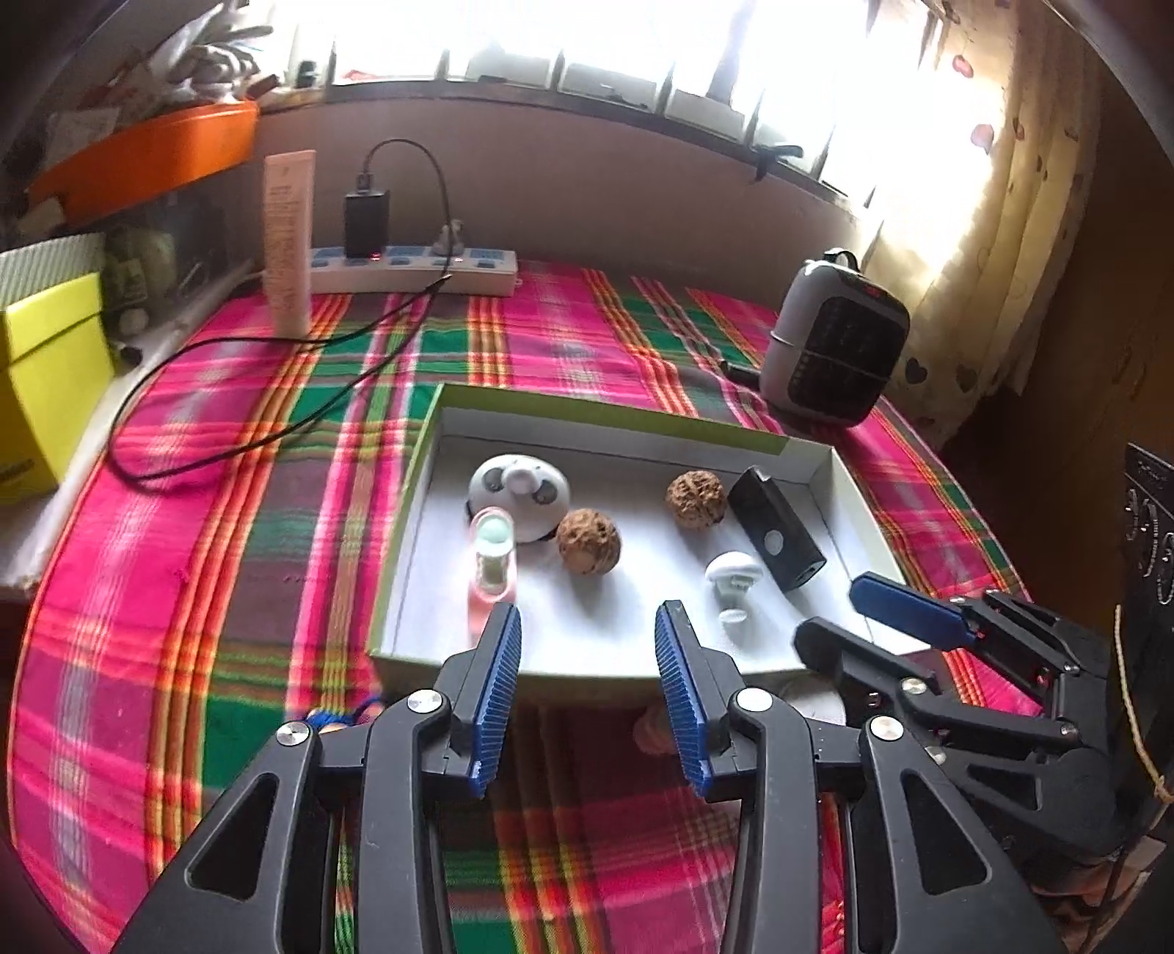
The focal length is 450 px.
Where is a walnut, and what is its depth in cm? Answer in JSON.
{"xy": [695, 498], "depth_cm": 21.5}
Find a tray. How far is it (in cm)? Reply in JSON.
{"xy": [585, 627], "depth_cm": 18.0}
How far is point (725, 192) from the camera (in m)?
0.498
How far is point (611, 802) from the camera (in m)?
0.134
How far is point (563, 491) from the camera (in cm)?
20.5
